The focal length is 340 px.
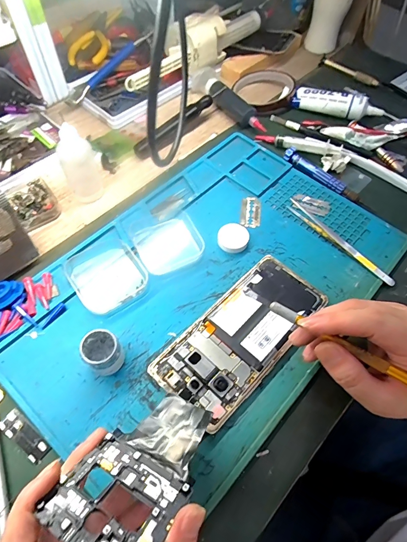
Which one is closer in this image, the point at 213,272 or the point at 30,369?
the point at 30,369

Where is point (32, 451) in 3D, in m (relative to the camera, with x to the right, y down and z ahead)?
(-0.128, 0.135, 0.245)

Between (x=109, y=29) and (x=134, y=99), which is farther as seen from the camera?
(x=109, y=29)

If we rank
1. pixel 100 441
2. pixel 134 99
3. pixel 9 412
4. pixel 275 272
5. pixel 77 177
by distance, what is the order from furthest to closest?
1. pixel 134 99
2. pixel 77 177
3. pixel 275 272
4. pixel 9 412
5. pixel 100 441

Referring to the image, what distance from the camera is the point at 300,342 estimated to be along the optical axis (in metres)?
0.25

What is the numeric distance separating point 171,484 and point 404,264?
302mm

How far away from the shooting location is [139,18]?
1.598ft

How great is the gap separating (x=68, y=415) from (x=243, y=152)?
0.34 m

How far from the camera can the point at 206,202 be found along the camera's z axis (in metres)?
0.38

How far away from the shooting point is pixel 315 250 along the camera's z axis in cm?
35.4

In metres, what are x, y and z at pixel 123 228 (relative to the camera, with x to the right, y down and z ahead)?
(-0.082, -0.043, 0.351)

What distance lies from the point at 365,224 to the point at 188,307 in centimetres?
21.6

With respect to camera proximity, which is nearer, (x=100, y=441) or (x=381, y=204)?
(x=100, y=441)

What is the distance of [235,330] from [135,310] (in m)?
0.09

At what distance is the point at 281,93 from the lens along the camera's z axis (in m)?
0.50

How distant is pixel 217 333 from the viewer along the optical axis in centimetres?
29.3

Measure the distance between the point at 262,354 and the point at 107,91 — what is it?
417 millimetres

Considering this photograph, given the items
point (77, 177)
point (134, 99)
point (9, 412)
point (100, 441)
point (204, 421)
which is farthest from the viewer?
point (134, 99)

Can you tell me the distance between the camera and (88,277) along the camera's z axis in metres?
0.32

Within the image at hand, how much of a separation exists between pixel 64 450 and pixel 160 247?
196mm

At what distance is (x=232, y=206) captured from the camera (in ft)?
1.25

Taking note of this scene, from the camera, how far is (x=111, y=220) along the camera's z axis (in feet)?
1.20

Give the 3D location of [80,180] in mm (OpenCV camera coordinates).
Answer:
(-131, -95, 366)
